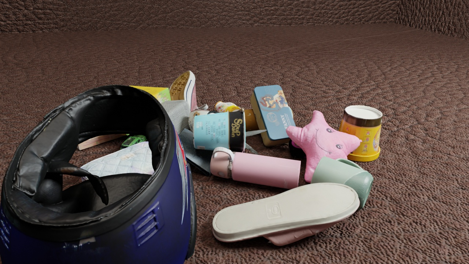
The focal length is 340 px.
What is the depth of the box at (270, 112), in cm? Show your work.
Opposite edges: (264, 86), (283, 144)
Real span ~ 16.8 cm
Span in the image = sqrt((283 - 264)**2 + (144 - 86)**2) = 61 px
Depth = focal length * real span / span in the image = 340 * 16.8 / 61 = 93.6 cm
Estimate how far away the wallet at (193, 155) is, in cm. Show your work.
Opposite edges: (184, 129), (209, 175)
Real span ~ 12.9 cm
Span in the image = sqrt((209 - 184)**2 + (175 - 129)**2) = 52 px
Depth = focal length * real span / span in the image = 340 * 12.9 / 52 = 84.3 cm
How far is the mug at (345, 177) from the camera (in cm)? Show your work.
Opposite edges: (317, 164), (369, 192)
Real span ~ 12.3 cm
Span in the image = sqrt((369 - 317)**2 + (192 - 164)**2) = 59 px
Depth = focal length * real span / span in the image = 340 * 12.3 / 59 = 70.9 cm
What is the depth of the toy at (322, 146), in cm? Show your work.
Opposite edges: (304, 178), (361, 140)
Real span ~ 16.5 cm
Span in the image = sqrt((361 - 304)**2 + (178 - 140)**2) = 69 px
Depth = focal length * real span / span in the image = 340 * 16.5 / 69 = 81.3 cm
